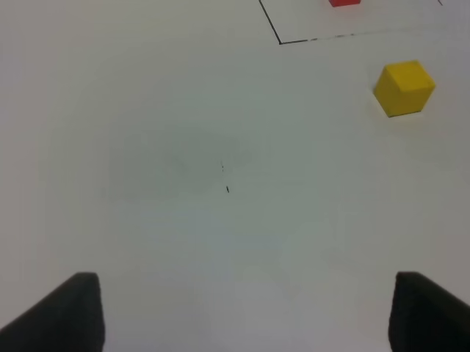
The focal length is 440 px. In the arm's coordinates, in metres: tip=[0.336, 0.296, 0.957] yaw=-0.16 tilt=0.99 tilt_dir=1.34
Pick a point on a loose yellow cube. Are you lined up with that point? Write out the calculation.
Loose yellow cube: pixel (403, 89)
Where the gripper would land if lowered vertically: below the image
Gap right in the image ≈ 0.183 m
Gap up in the image ≈ 0.274 m
Image right, in the arm's axes = (cos(yaw), sin(yaw)) = (cos(-0.16), sin(-0.16)) = (0.987, -0.159)
Image up, in the arm's axes = (-sin(yaw), cos(yaw)) = (0.159, 0.987)
Move = gap right × image right + gap up × image up = 0.183 × (0.987, -0.159) + 0.274 × (0.159, 0.987) = (0.224, 0.241) m
New position = tip + move = (0.336, 0.296) + (0.224, 0.241) = (0.560, 0.537) m
Distance to move = √(0.224² + 0.241²) = 0.329 m
Lined up (within 0.02 m)? 0.329 ≥ 0.02, so no
